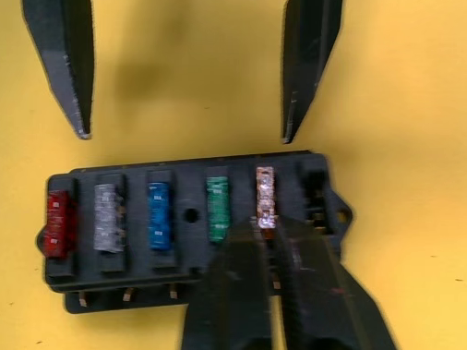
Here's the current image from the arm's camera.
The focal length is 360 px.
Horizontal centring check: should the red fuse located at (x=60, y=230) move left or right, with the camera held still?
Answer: right
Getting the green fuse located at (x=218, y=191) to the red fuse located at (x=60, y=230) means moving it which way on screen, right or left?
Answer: left
